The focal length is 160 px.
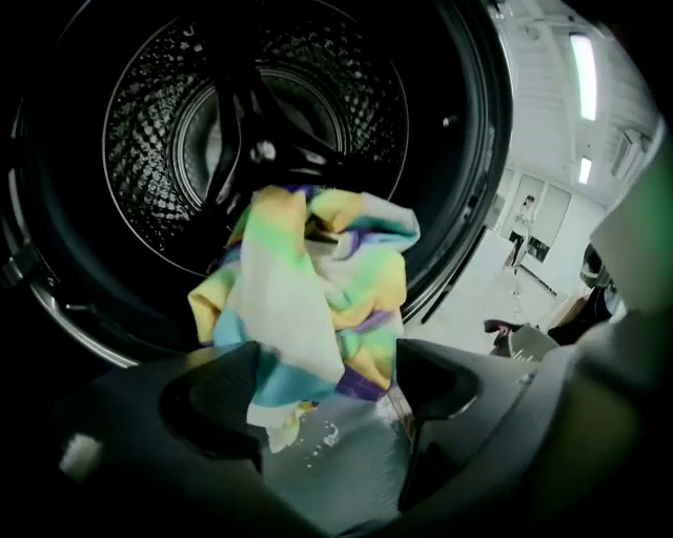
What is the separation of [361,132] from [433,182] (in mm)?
344

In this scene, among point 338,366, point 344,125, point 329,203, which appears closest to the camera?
point 338,366

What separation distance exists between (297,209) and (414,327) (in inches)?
42.52

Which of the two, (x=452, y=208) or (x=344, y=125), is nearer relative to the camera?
(x=452, y=208)

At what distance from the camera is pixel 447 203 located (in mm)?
131

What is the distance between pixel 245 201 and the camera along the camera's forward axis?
44.4 centimetres

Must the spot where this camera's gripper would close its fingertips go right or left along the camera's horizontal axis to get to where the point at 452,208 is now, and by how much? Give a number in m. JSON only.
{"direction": "right", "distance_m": 0.115}

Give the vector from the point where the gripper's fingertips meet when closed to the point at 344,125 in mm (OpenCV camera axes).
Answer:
(29, -483, 275)

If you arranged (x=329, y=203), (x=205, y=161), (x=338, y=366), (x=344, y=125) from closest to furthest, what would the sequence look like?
(x=338, y=366)
(x=329, y=203)
(x=205, y=161)
(x=344, y=125)

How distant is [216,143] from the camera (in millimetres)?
295

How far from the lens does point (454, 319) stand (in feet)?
3.366

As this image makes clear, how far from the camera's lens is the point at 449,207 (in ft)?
0.438

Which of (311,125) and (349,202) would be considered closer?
(349,202)

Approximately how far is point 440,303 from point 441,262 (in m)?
0.878

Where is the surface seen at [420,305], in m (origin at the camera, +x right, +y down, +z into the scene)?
(0.125, 0.054, 0.206)

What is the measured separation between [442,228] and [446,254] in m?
0.043

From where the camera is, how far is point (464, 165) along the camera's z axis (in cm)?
10.8

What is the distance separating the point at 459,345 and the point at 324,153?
4.285 ft

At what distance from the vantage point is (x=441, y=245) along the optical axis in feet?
0.516

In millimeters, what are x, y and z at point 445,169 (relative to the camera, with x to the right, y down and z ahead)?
(115, -99, 125)

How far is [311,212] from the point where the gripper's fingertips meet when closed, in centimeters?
10.5

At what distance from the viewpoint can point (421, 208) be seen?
0.158 metres

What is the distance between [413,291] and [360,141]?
41.8 centimetres

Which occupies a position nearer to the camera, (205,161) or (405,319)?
(405,319)

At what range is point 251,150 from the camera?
37.1cm

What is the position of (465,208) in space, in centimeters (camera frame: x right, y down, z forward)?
(14.4, -6.4, 13.7)
